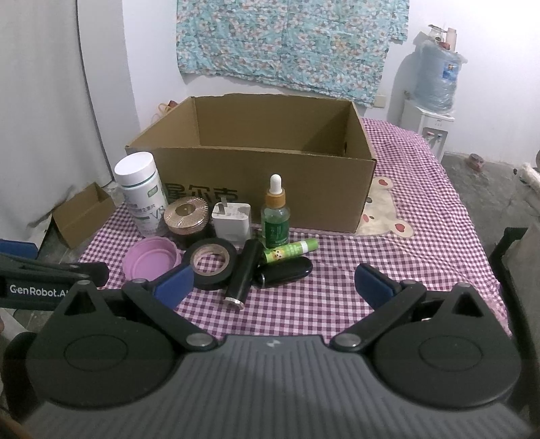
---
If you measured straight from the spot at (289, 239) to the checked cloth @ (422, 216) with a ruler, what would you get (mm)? 249
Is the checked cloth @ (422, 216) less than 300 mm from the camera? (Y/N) N
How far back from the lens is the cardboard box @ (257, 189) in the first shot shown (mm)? 313
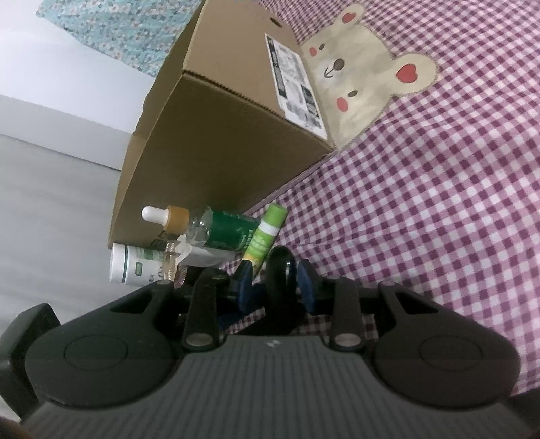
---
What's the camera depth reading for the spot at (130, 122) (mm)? 1054
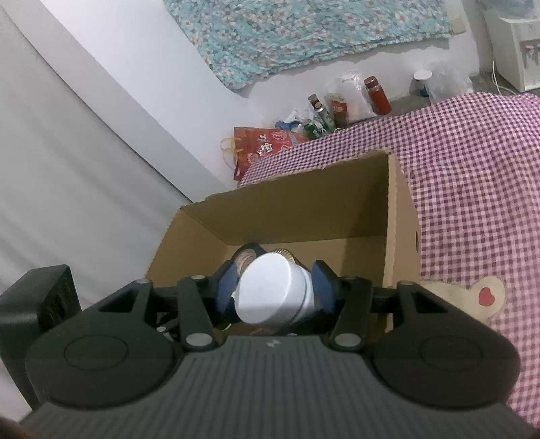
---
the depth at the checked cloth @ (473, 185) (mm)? 202
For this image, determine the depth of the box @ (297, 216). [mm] 260
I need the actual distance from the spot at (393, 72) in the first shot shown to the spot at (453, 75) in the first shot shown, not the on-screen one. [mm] 388
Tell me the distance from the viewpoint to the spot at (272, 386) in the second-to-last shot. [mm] 44
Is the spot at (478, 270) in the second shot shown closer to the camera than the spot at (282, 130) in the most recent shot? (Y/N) Y
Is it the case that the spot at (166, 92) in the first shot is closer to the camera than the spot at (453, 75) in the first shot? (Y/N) N
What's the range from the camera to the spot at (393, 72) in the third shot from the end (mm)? 1212
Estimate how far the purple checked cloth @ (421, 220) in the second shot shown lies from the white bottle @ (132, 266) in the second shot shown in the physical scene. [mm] 311
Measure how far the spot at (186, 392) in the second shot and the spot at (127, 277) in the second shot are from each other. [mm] 288
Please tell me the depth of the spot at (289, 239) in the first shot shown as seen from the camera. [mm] 346
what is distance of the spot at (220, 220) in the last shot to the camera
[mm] 326
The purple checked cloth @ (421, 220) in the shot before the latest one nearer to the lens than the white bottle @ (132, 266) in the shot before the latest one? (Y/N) Y
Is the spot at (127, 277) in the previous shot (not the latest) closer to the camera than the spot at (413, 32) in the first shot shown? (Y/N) Y
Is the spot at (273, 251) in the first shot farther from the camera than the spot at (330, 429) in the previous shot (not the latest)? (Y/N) Y
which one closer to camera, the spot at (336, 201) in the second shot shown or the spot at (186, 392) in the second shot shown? spot at (186, 392) in the second shot shown
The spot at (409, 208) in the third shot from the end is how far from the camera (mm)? 409
